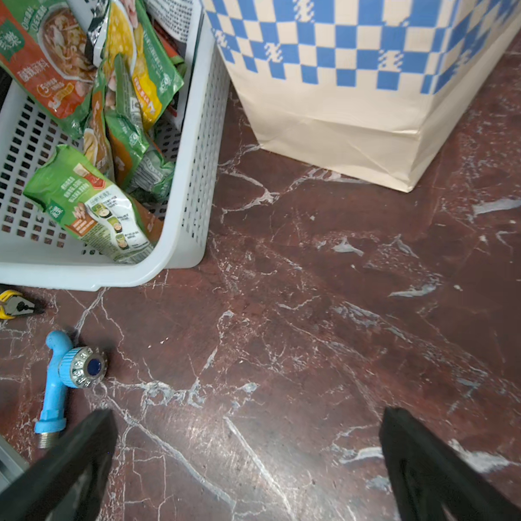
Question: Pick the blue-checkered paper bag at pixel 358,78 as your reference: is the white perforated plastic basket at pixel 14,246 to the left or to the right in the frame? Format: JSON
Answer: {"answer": "left"}

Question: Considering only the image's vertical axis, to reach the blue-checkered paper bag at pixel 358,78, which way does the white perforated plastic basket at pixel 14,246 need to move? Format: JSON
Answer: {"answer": "up"}

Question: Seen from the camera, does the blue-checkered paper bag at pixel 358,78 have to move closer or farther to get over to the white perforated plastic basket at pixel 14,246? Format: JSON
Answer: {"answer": "farther"}

